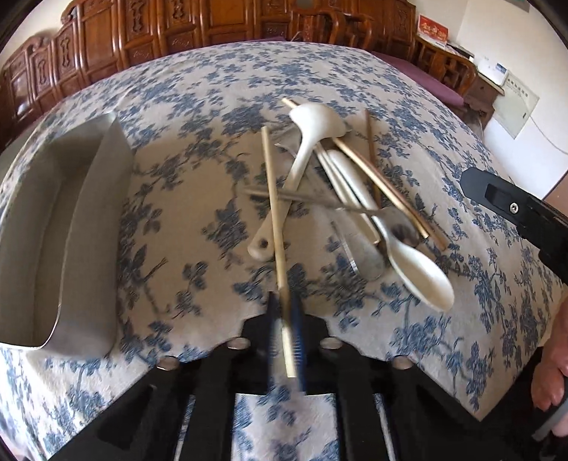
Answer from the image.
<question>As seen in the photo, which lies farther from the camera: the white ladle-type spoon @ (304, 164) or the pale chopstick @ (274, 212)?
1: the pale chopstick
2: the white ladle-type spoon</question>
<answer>2</answer>
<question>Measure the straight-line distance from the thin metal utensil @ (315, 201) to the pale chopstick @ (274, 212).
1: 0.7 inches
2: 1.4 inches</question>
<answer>2</answer>
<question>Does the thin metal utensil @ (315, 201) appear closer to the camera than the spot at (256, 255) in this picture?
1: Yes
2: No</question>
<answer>2</answer>
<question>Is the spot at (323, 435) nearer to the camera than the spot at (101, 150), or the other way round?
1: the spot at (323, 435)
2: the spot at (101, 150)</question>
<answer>1</answer>
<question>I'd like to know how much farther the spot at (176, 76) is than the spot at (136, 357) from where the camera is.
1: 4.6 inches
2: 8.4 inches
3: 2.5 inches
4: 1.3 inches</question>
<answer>2</answer>
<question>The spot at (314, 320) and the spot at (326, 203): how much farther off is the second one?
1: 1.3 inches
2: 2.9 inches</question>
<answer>2</answer>
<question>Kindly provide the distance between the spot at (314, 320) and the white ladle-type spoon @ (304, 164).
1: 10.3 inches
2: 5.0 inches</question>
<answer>2</answer>
